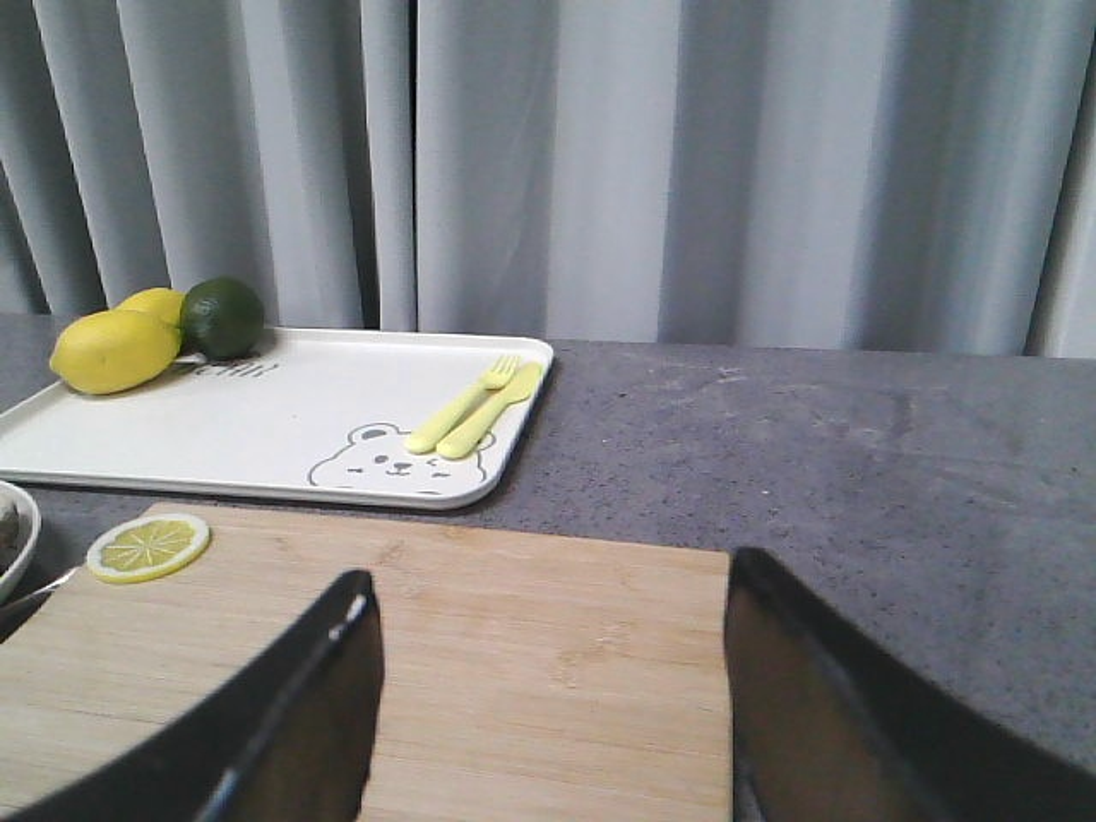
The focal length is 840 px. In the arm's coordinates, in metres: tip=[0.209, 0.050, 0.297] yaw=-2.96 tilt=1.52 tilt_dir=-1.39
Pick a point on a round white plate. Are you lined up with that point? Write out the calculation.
Round white plate: pixel (24, 538)
Spot straight below the gripper: below the picture
Gap right in the picture ≈ -0.281 m
Gap up in the picture ≈ 0.276 m
Picture right, in the arm's axes = (cos(yaw), sin(yaw)) = (cos(-2.96), sin(-2.96)) = (-0.984, -0.181)
Picture up, in the arm's axes = (-sin(yaw), cos(yaw)) = (0.181, -0.984)
Move = gap right · picture right + gap up · picture up = -0.281 · (-0.984, -0.181) + 0.276 · (0.181, -0.984) = (0.326, -0.221) m
Goal = tip + move = (0.209, 0.050) + (0.326, -0.221) = (0.535, -0.171) m
Length of the move = √(0.326² + (-0.221)²) = 0.394 m
Lined up (within 0.02 m)? 0.394 ≥ 0.02, so no
